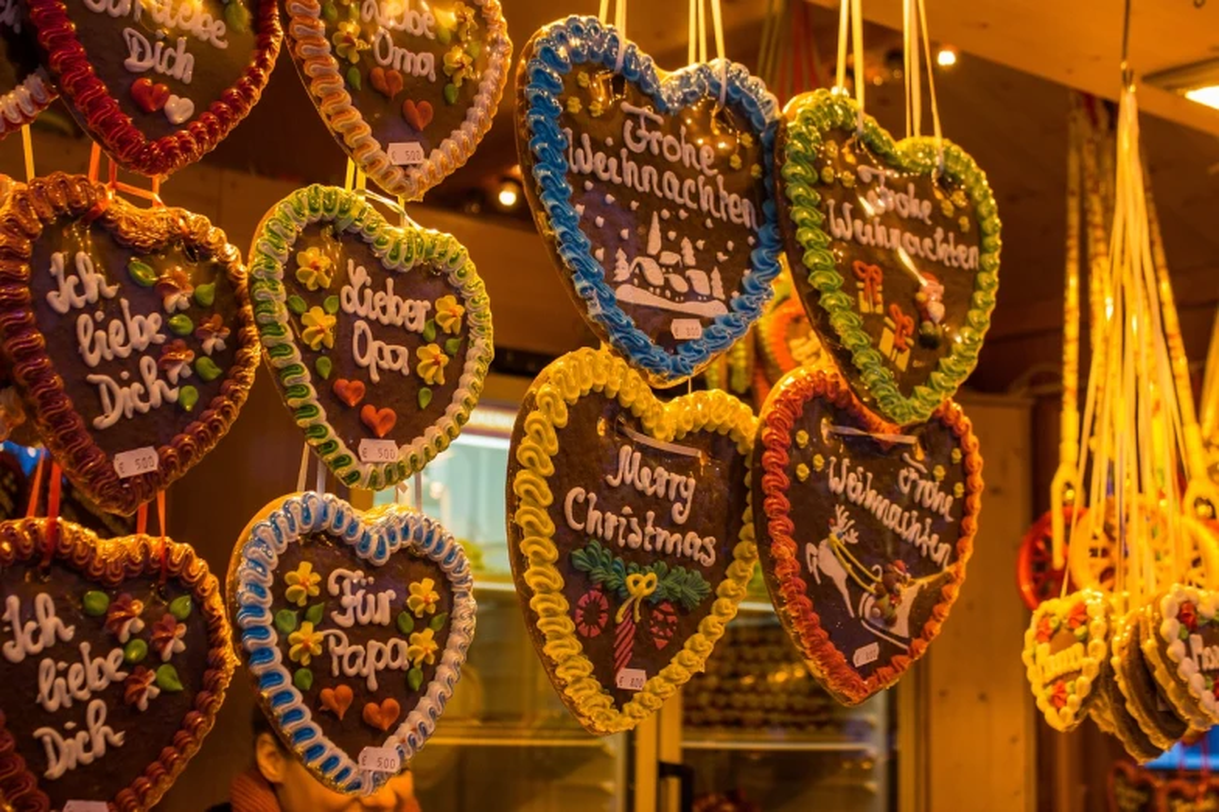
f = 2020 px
<question>Can you tell how far the heart-shaped cookie at pixel x=625, y=534 is from the camera? No need to be exact. Reply in plain English.</question>
<answer>The camera sees the heart-shaped cookie at pixel x=625, y=534 at a depth of 105 cm.</answer>
<question>How far away does the spot at x=588, y=290 sit from the point where this was shot? No need to be exact. Reply in plain English.</question>
<answer>The spot at x=588, y=290 sits 102 cm from the camera.</answer>
<question>What is the depth value of the spot at x=468, y=369? No need to be exact. Reply in plain English.</question>
<answer>From where the picture was taken, the spot at x=468, y=369 is about 102 cm away.</answer>
<question>Tell me the distance between the camera and the spot at x=680, y=140. No need to be exact. Reply in plain English.</question>
<answer>The camera's distance to the spot at x=680, y=140 comes out to 108 cm.</answer>
